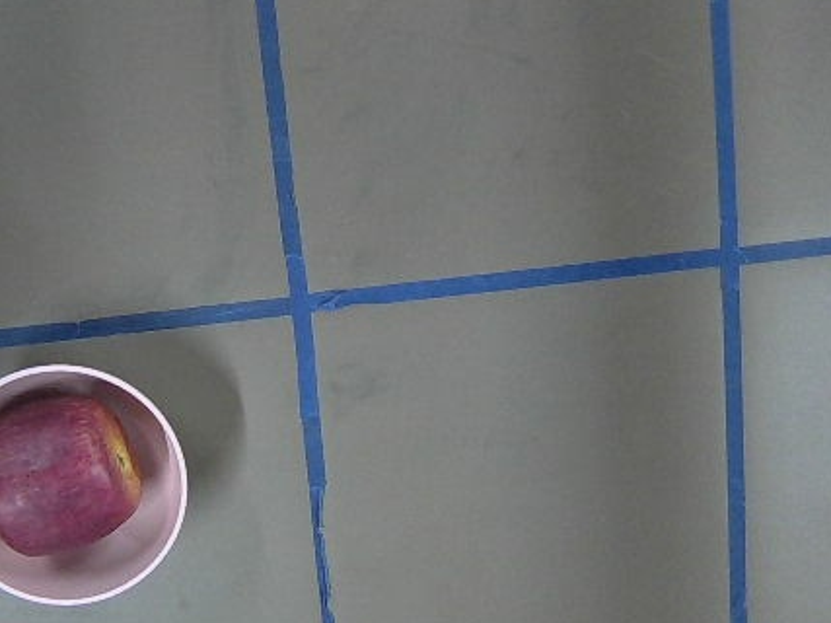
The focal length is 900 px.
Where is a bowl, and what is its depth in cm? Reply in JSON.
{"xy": [104, 569], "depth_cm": 45.5}
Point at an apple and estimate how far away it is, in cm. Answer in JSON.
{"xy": [57, 474], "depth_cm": 42.8}
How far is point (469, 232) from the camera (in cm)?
48.0
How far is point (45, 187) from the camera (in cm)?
46.5
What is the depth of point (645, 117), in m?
0.47
